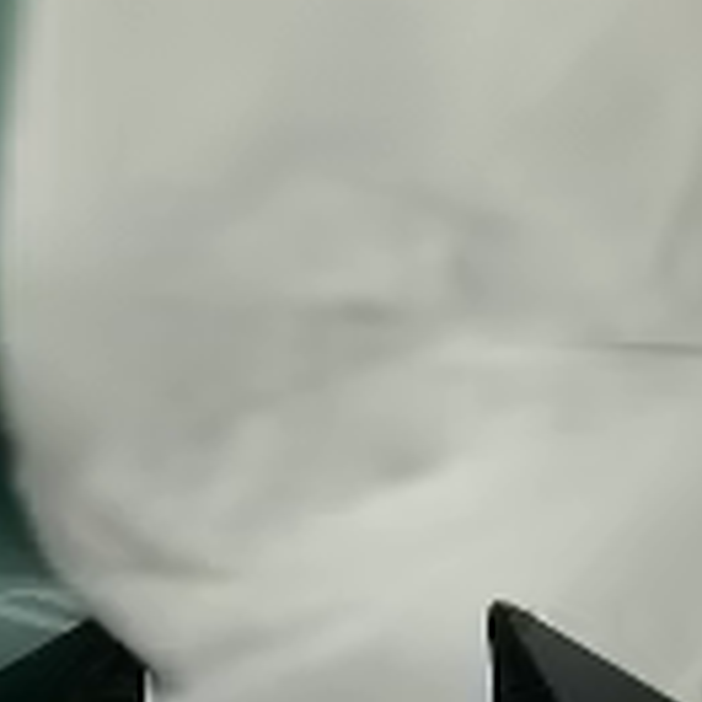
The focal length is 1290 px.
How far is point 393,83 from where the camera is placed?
13.7 centimetres

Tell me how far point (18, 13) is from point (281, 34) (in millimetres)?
26

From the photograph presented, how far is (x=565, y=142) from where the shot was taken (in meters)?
0.15

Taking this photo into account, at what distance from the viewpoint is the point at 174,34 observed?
0.12m

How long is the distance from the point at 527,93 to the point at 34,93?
56 millimetres

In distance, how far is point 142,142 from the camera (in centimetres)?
12.7

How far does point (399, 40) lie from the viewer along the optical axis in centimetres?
13.3

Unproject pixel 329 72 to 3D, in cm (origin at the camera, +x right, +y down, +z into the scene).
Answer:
(-0.2, -2.8, 13.2)

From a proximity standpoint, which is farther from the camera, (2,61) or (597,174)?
(597,174)

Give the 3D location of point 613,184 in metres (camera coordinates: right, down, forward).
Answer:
(0.033, -0.021, 0.164)

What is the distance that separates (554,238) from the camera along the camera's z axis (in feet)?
0.55

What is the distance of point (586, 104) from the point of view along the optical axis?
0.15m

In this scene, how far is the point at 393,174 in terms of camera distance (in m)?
0.14

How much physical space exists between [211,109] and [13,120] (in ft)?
0.06

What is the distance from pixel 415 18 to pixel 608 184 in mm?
43

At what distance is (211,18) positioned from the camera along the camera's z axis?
121mm

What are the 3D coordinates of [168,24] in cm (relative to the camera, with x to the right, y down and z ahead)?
(-1.7, -3.0, 12.0)
